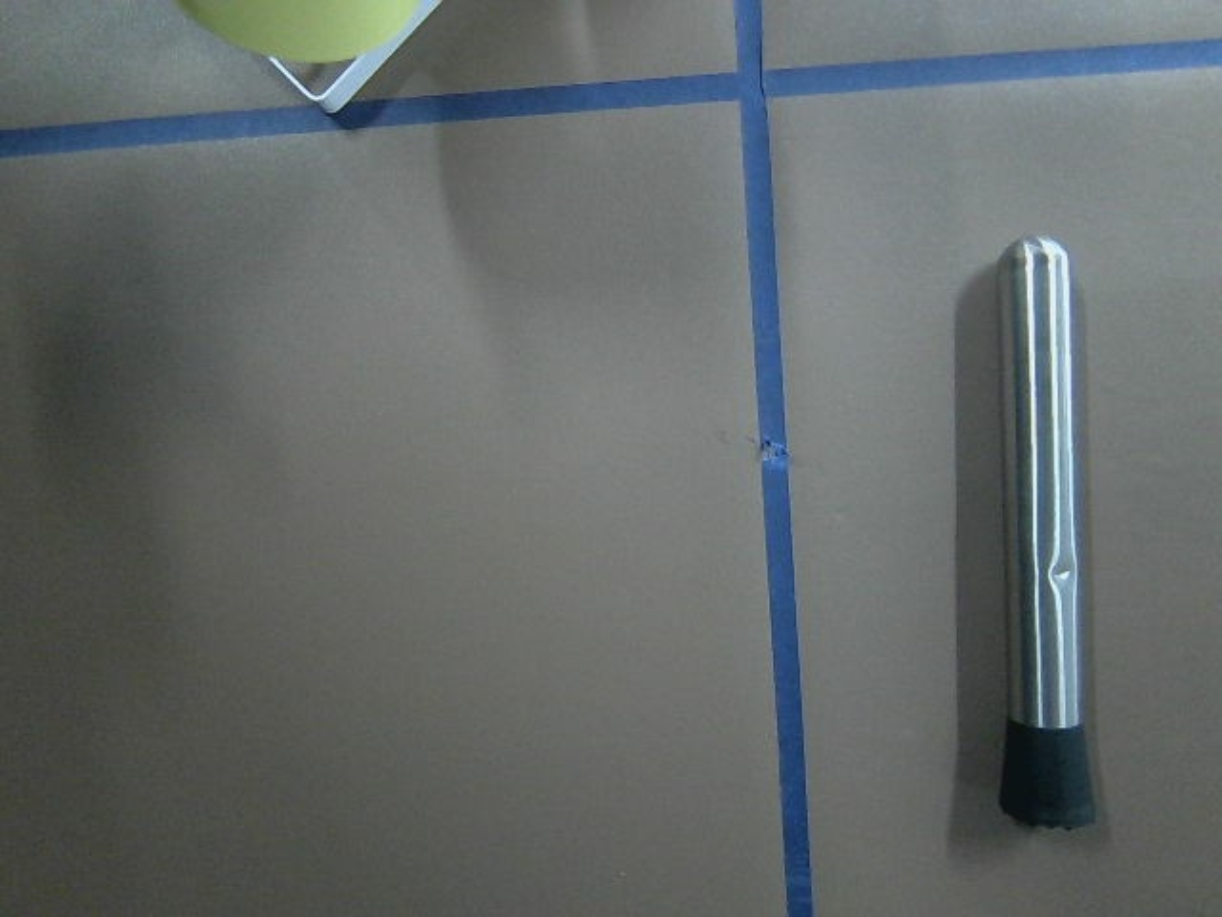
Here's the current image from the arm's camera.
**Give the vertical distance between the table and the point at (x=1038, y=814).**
2.2 cm.

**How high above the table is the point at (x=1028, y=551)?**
1.6 cm.

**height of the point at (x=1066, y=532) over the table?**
1.7 cm.

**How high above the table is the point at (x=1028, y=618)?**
1.6 cm.

